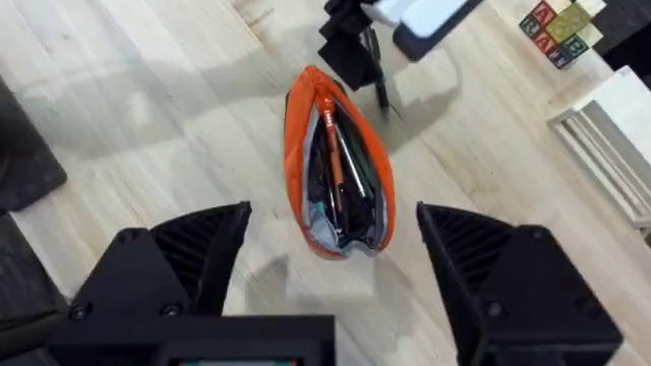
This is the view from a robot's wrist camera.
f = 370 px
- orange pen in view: Yep.
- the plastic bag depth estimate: Not in view.
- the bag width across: 11.3 cm.
